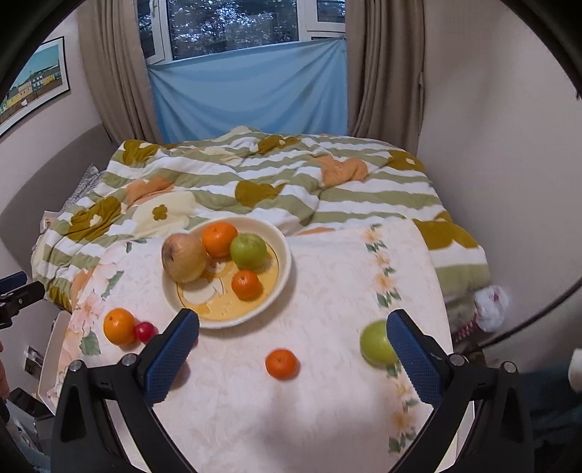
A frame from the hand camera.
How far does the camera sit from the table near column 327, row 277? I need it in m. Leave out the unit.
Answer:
0.318
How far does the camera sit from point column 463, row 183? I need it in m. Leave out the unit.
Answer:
0.711
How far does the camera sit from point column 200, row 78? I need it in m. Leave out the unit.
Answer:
1.050
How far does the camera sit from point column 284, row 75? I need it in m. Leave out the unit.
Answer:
1.071
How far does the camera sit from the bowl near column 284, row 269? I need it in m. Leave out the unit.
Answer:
0.293
